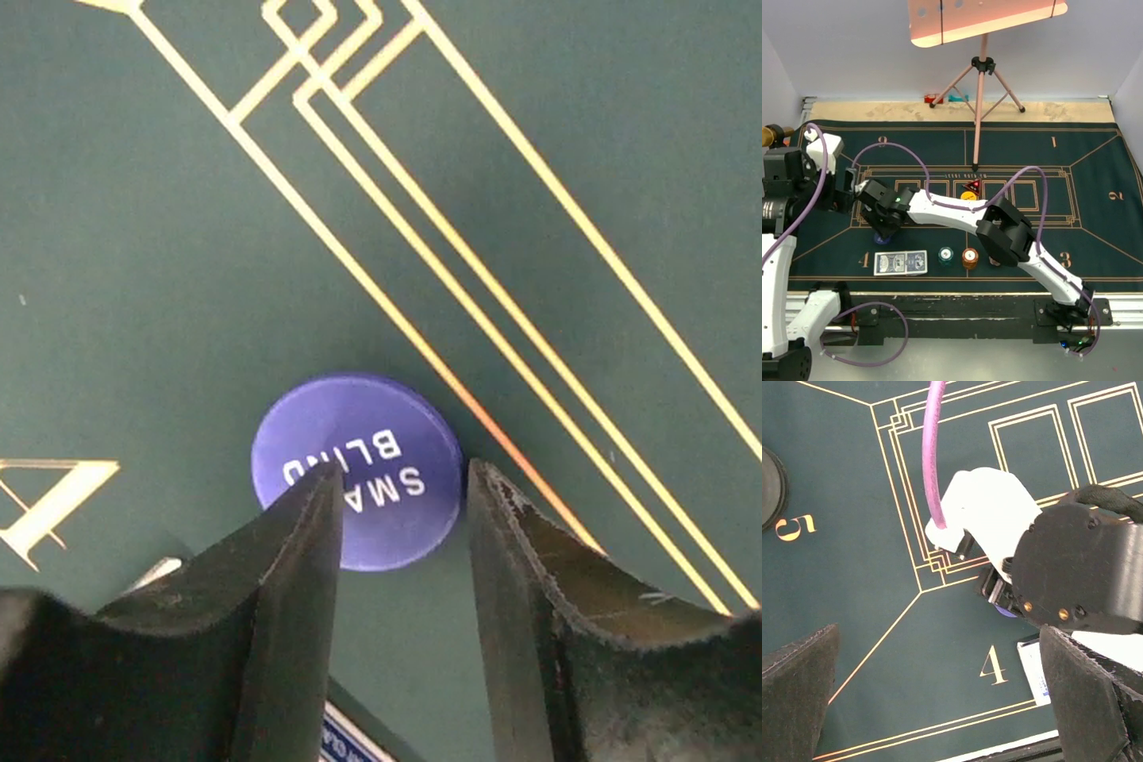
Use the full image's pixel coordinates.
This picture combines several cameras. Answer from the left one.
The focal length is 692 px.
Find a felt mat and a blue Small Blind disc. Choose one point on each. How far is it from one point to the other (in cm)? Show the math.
Felt mat: pixel (677, 191), depth ≈ 12.4 cm
Blue Small Blind disc: pixel (356, 460), depth ≈ 14.3 cm
Offset in the image plane ≈ 7.8 cm
Depth offset = 14.3 - 12.4 = 1.9 cm
Distance = √(offset in the image plane² + depth offset²) = √(7.8² + 1.9²) = 8.0 cm
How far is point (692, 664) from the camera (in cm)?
4.2
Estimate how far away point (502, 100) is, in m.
0.123
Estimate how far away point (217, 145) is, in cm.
13.4
